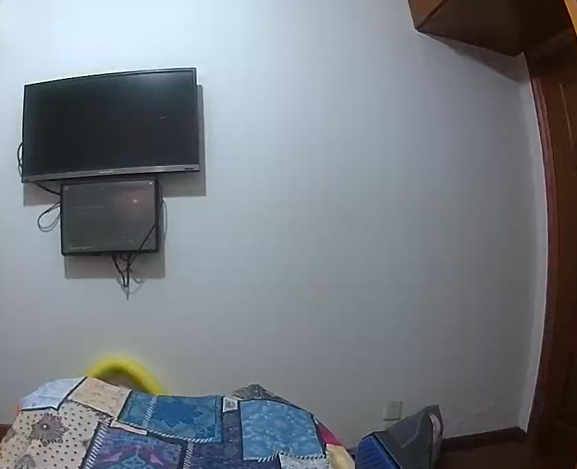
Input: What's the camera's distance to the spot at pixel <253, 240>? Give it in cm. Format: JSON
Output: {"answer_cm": 175.3}
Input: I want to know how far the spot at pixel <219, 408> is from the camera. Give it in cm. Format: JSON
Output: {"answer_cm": 102.3}
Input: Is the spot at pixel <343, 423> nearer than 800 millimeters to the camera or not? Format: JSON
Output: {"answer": false}
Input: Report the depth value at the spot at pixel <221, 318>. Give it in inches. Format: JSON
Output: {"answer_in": 67.6}
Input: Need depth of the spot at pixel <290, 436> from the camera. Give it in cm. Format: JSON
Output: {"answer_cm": 92.4}
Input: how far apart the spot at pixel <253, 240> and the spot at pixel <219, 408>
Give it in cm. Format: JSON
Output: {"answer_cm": 84.2}
